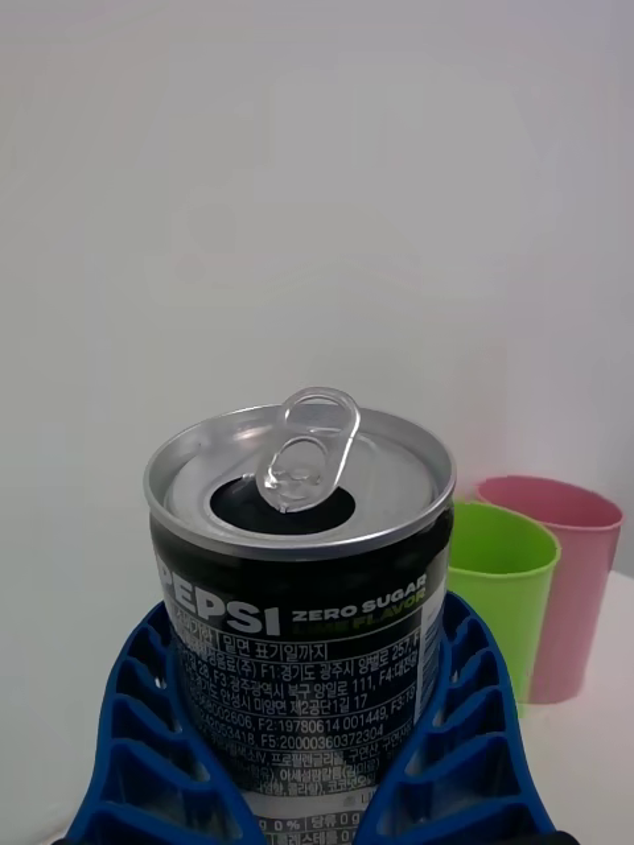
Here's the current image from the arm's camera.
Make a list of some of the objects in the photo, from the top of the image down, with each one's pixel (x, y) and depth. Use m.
1. pink plastic cup: [587, 526], 0.628 m
2. green plastic cup: [502, 563], 0.554 m

